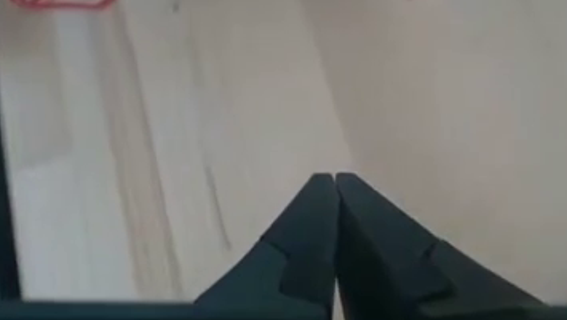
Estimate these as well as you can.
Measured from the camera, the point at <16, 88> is 0.29 m away.
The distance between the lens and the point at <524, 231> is 0.20 m.
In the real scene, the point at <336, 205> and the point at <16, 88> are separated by 0.26 m, point to point.
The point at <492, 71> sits 0.22 m from the camera.
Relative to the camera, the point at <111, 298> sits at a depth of 0.26 m.
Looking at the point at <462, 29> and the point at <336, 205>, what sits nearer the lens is the point at <336, 205>.
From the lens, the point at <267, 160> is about 0.24 m away.
